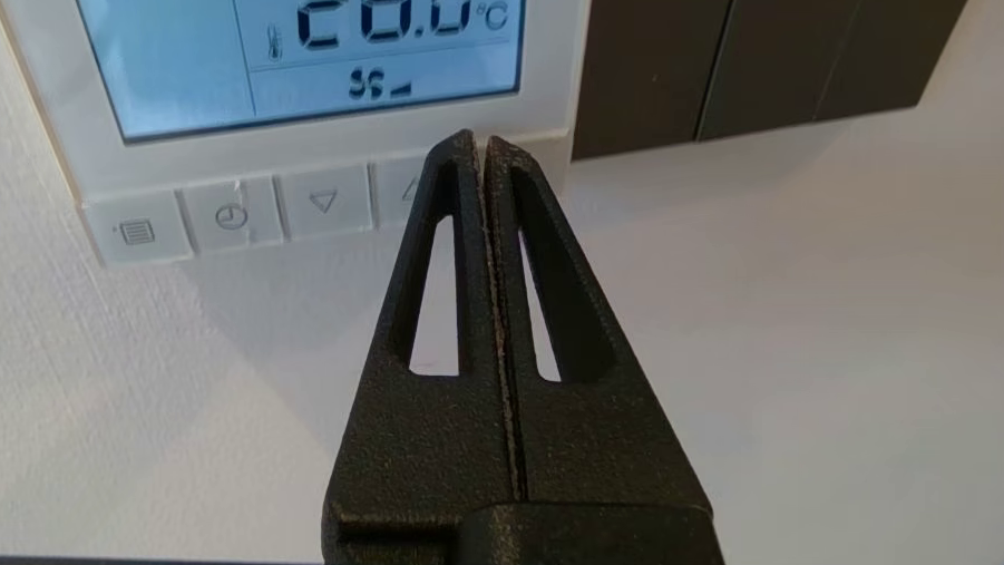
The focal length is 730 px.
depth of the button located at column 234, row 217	0.13 m
